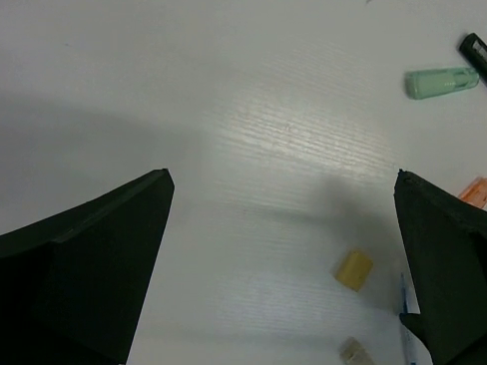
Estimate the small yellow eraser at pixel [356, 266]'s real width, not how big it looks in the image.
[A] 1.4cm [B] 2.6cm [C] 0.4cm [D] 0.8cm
B
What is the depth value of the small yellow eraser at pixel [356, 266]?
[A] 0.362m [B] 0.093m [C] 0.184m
A
